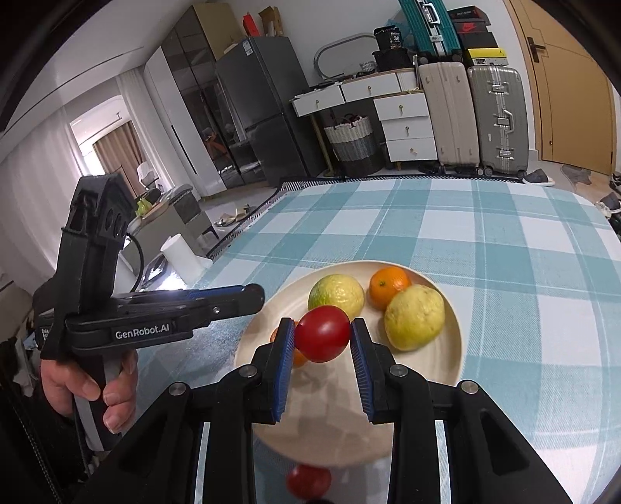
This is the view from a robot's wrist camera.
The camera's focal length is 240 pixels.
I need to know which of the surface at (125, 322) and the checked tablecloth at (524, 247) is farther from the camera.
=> From the camera's viewpoint, the farther of the surface at (125, 322) and the checked tablecloth at (524, 247) is the checked tablecloth at (524, 247).
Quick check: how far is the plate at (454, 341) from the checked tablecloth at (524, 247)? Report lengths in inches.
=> Measured point to point, the plate at (454, 341) and the checked tablecloth at (524, 247) are 7 inches apart.
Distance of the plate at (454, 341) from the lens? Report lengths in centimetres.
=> The plate at (454, 341) appears at a camera distance of 15 centimetres.
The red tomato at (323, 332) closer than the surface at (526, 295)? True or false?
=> true
